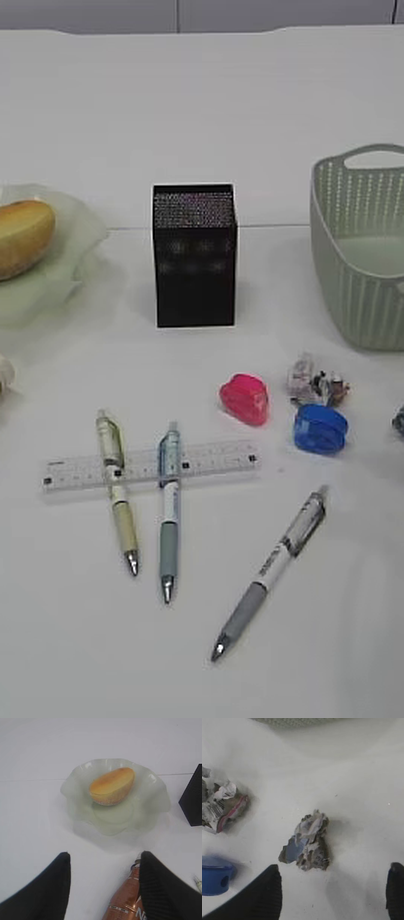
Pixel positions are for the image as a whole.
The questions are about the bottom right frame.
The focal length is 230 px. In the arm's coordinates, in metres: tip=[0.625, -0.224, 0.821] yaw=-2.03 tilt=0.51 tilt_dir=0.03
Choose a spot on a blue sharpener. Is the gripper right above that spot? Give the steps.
Blue sharpener: pixel (205, 875)
Spot straight below the gripper: (345, 859)
Error right in the picture ≈ -0.085 m
Error up in the picture ≈ -0.007 m
Picture right, in the arm's axes = (cos(yaw), sin(yaw)) = (cos(-2.03), sin(-2.03)) = (-0.443, -0.896)
Picture up, in the arm's axes = (-sin(yaw), cos(yaw)) = (0.896, -0.443)
Move = error right × picture right + error up × picture up = -0.085 × (-0.443, -0.896) + (-0.007) × (0.896, -0.443) = (0.031, 0.079) m
New position = tip + move = (0.625, -0.224) + (0.031, 0.079) = (0.656, -0.145) m
Length of the move = √(0.031² + 0.079²) = 0.085 m
Lined up (within 0.02 m)? 0.085 ≥ 0.02, so no
